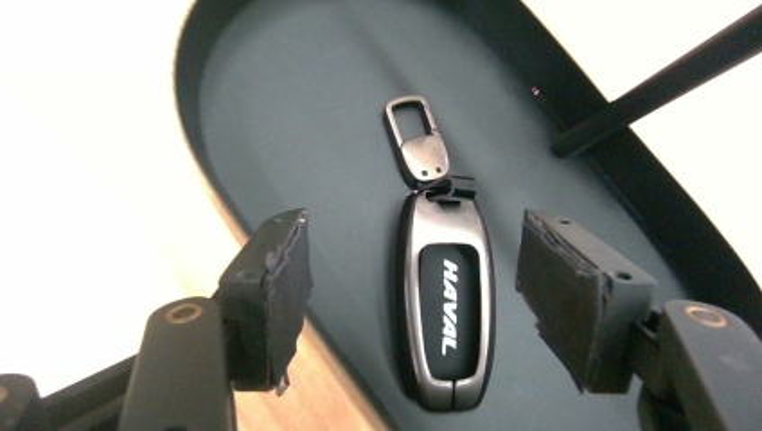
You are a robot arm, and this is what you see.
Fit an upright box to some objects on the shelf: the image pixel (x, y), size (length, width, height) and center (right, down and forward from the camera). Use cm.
1. black silver car key: [444, 277], [9.4, 3.8, 1.6], [2.5, 2.9, 16.3] cm

